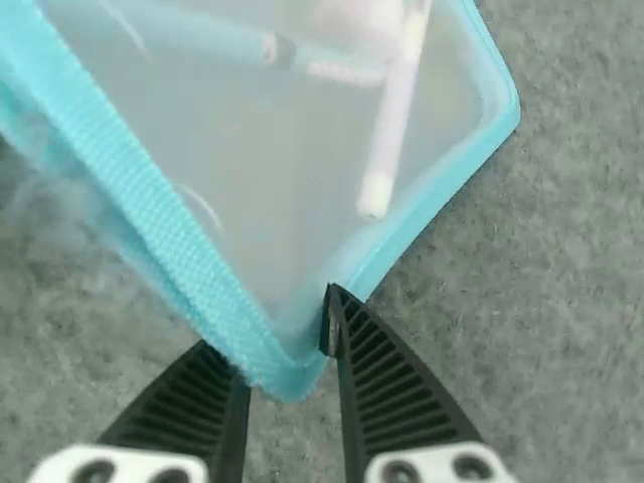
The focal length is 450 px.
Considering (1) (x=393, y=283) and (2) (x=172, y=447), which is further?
(1) (x=393, y=283)

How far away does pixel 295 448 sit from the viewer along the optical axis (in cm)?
18.3

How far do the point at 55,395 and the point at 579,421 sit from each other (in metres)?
0.225

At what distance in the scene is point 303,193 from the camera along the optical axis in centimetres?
16.6

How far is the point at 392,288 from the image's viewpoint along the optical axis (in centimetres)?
20.2

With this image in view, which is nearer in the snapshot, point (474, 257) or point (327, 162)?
point (327, 162)

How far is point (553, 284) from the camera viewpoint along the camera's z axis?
0.222m

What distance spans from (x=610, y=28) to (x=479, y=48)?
116mm

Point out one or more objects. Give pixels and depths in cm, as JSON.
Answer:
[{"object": "stationery", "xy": [391, 122], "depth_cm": 18.1}]

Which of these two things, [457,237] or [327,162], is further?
[457,237]

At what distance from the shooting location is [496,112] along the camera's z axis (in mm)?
195

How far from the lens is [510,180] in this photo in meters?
0.224

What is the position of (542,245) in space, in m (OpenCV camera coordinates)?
(0.104, 0.001, 0.224)

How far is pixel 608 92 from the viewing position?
0.813 ft

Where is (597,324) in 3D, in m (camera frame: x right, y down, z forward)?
(0.131, 0.041, 0.225)

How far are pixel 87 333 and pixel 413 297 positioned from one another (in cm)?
13.3

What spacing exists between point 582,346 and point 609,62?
15.6 centimetres

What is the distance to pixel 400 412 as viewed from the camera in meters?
0.088
